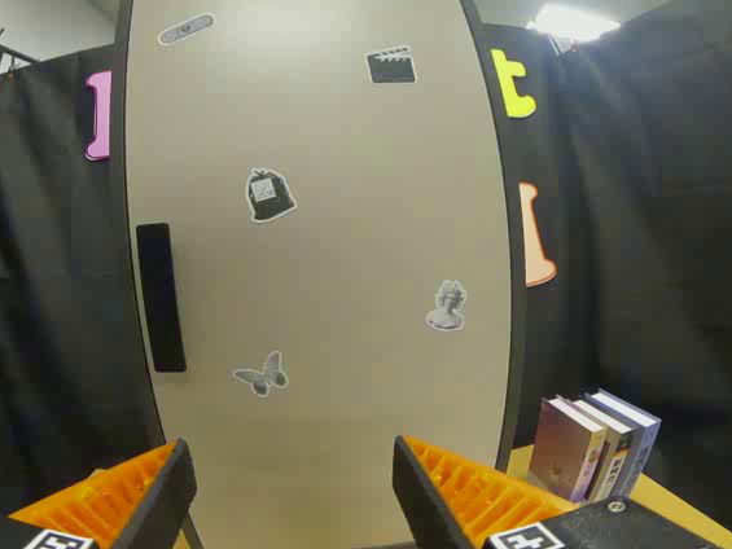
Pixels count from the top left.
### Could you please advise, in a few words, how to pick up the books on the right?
Grip them firmly by the spines

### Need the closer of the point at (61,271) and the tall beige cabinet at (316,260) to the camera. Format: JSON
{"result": "tall beige cabinet at (316,260)"}

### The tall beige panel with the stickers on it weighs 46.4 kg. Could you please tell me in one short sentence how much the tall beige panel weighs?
The tall beige panel weighs 46.4 kg.

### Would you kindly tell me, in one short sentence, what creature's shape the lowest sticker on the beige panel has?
It has the shape of a butterfly with its wings spread.

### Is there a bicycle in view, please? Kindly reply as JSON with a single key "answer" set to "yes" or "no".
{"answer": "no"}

